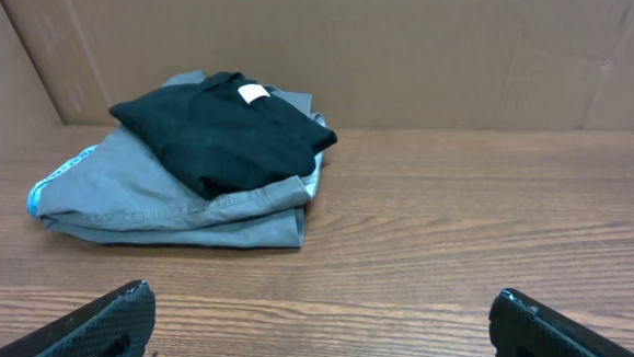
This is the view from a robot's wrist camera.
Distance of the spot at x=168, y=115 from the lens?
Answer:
40 cm
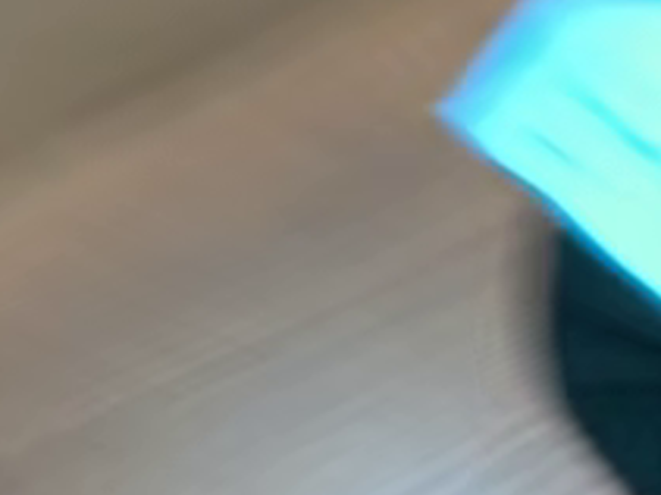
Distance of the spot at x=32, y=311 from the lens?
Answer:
49 cm
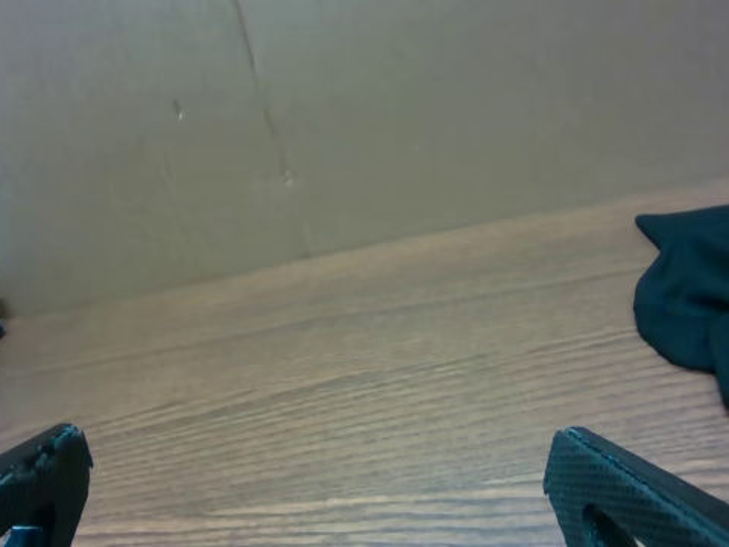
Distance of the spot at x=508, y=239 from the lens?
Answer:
57 cm
